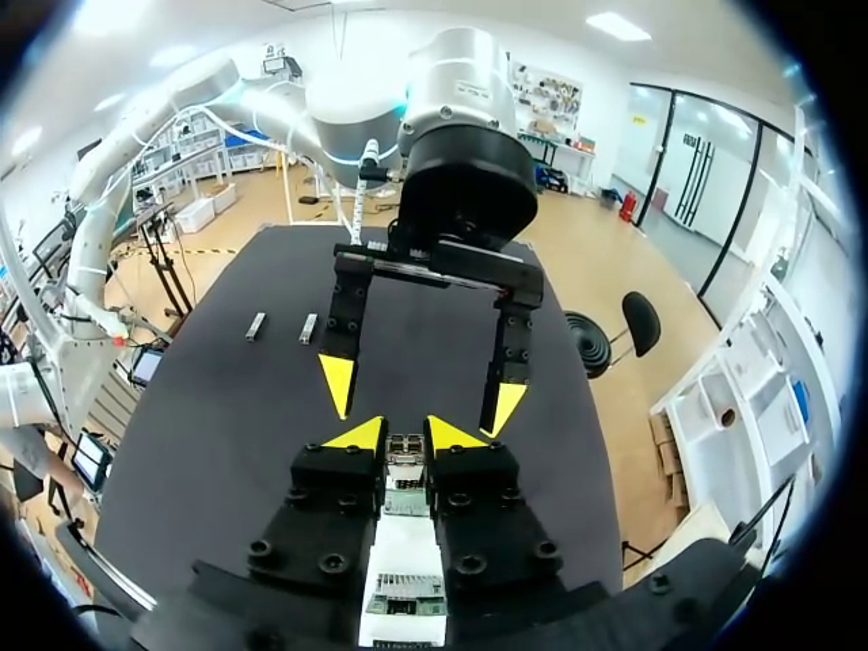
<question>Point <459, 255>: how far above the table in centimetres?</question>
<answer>22.0</answer>
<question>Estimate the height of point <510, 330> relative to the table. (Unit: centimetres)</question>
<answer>18.3</answer>
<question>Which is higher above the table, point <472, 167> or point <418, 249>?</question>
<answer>point <472, 167></answer>
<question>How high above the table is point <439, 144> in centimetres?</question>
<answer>28.8</answer>
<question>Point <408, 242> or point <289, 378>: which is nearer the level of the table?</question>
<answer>point <289, 378></answer>
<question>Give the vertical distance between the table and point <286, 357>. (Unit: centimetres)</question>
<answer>0.0</answer>
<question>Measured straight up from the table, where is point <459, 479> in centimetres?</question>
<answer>22.6</answer>
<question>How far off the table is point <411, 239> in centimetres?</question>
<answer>22.6</answer>
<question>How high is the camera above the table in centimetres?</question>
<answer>30.9</answer>
